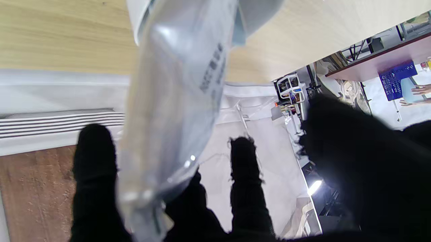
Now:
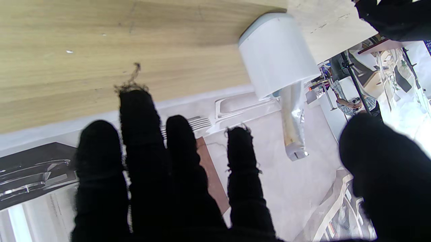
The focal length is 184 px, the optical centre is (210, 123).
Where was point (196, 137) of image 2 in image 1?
hidden
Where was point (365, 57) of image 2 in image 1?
[331, 83]
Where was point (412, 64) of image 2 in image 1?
[368, 99]
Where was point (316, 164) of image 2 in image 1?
[275, 191]
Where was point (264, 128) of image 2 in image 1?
[215, 140]
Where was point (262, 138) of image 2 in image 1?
[210, 153]
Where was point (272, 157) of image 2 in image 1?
[221, 179]
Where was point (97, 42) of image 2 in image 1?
out of view
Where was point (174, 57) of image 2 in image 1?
out of view
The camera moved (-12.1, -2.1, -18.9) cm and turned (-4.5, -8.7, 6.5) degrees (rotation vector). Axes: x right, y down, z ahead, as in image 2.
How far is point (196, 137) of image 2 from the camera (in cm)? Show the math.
Match in image 1: hidden, so can't triangulate
Depth ~ 60.9 cm
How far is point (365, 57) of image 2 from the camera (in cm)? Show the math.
Match in image 1: (331, 83)
Lens distortion: small
Without the rotation = (331, 83) rotated by (4.5, 8.7, -6.5) degrees = (372, 44)
Parallax in y = 44 - 57 = -13 px
Pixels from centre = 44 - 123 = -79 px
Depth = (focal length * move down - pixels from centre * move ahead) / parallax = (184 * (-2.1) - (-79) * (-18.9)) / (-13) = (-386.4 - 1493.1) / (-13) = -1879.5 / (-13) = 144.6 cm
